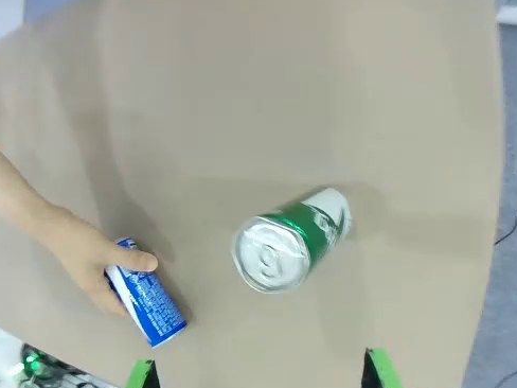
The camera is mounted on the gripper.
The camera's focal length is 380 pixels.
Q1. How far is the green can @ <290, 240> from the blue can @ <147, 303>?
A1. 25.9 cm.

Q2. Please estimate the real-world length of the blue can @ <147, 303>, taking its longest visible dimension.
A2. 9.7 cm.

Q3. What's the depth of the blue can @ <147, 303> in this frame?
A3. 44.5 cm.

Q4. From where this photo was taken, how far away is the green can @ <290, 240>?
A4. 23.3 cm.

